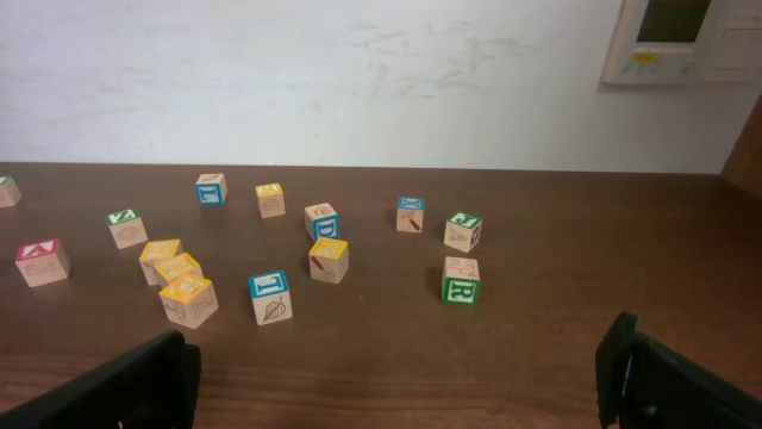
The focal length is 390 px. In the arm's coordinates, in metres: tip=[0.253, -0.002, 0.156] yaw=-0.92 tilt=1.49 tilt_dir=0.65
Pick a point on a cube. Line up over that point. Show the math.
Cube: at (268, 285)
Spot straight below the gripper: below the picture
Error right in the picture ≈ -0.092 m
Error up in the picture ≈ 0.187 m
Picture right, in the arm's axes = (cos(yaw), sin(yaw)) = (cos(-0.92), sin(-0.92)) = (0.606, -0.796)
Picture up, in the arm's axes = (-sin(yaw), cos(yaw)) = (0.796, 0.606)
Move = error right * picture right + error up * picture up = -0.092 * (0.606, -0.796) + 0.187 * (0.796, 0.606) = (0.093, 0.187) m
New position = tip + move = (0.253, -0.002) + (0.093, 0.187) = (0.346, 0.185) m
Distance to move = sqrt(0.093^2 + 0.187^2) = 0.209 m
Lined up already (within 0.02 m)? 0.209 >= 0.02, so no
